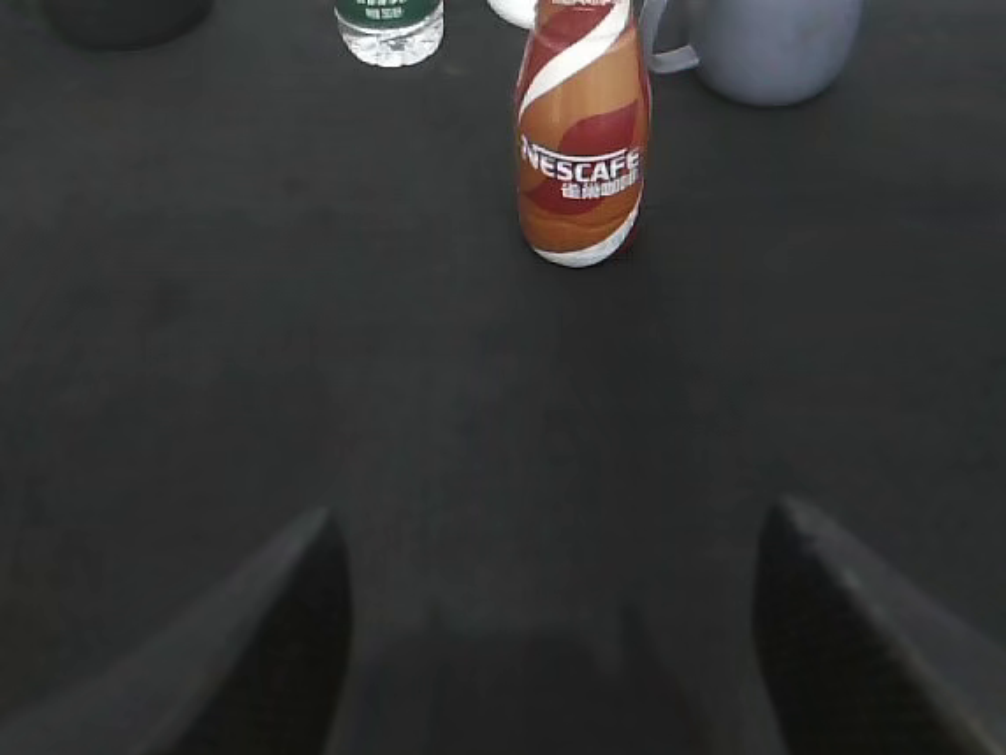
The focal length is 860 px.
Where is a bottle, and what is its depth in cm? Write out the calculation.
Pixel: (584, 101)
Endpoints: (516, 133), (648, 133)
Span in pixels = 648 - 516 = 132 px
Real span ≈ 4.9 cm
Depth = focal length · real span / span in pixels = 860 · 4.9 / 132 = 31.9 cm
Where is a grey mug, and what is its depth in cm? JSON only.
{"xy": [760, 51], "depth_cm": 41.4}
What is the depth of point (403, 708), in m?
0.260
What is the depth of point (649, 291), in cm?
36.0
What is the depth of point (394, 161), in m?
0.410
